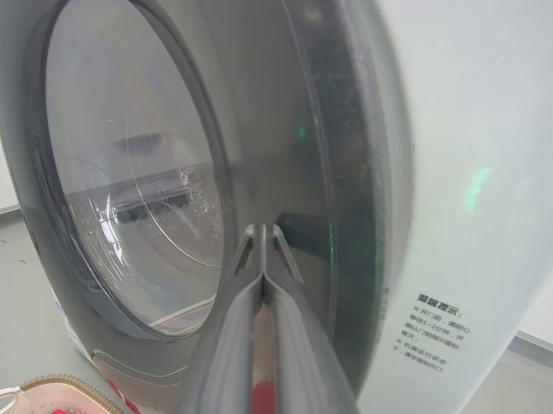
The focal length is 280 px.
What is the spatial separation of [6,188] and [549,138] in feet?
4.179

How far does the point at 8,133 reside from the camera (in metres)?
0.274

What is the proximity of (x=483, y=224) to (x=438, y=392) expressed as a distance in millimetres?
111

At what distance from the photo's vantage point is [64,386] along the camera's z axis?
0.336 m

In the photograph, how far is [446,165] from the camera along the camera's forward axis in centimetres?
14.1

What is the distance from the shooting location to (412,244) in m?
0.158

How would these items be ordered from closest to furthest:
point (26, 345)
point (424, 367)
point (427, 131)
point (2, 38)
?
point (427, 131)
point (424, 367)
point (2, 38)
point (26, 345)

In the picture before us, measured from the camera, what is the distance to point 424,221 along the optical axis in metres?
0.152

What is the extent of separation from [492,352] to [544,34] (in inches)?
5.90

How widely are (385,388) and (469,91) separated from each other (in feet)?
0.602

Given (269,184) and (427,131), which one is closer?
(269,184)

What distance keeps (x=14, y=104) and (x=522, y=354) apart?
3.634 feet

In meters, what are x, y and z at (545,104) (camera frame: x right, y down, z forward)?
(0.107, -0.041, 0.120)

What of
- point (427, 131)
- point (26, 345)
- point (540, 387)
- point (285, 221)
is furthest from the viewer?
point (540, 387)

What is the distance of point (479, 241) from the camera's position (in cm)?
14.3

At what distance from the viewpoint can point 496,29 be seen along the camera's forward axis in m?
0.121

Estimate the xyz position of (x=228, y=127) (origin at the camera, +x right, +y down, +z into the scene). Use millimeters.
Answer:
(-21, -35, 127)

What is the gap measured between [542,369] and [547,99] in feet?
2.941

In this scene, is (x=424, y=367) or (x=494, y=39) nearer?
(x=494, y=39)

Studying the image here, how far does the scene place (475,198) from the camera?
139 millimetres

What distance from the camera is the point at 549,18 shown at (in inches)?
4.43

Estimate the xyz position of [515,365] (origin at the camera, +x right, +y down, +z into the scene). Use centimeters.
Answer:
(58.2, 38.5, 68.5)

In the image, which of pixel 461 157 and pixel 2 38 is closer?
pixel 461 157
